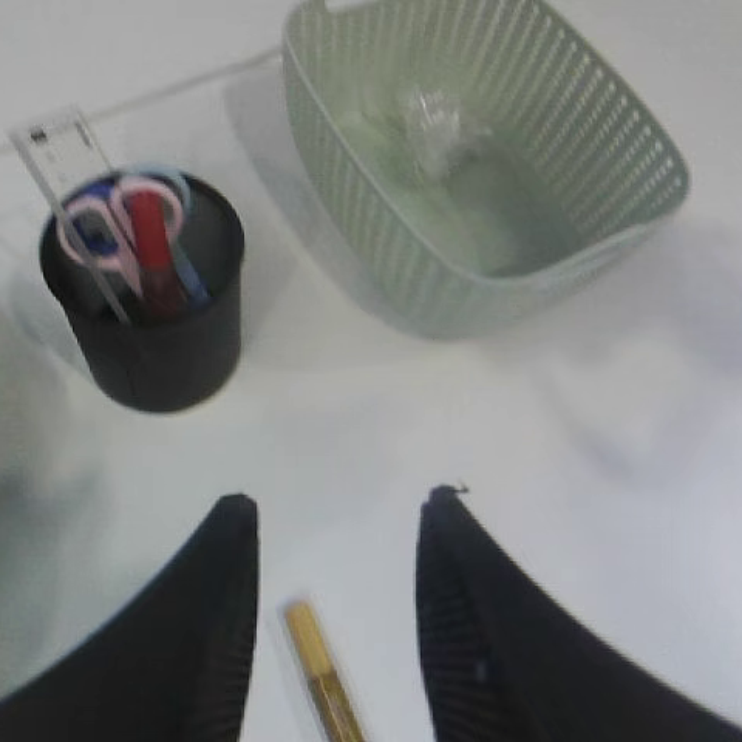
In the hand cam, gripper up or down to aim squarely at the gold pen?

down

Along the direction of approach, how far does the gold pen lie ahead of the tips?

roughly 15.1cm

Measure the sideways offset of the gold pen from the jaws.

left by 0.5cm

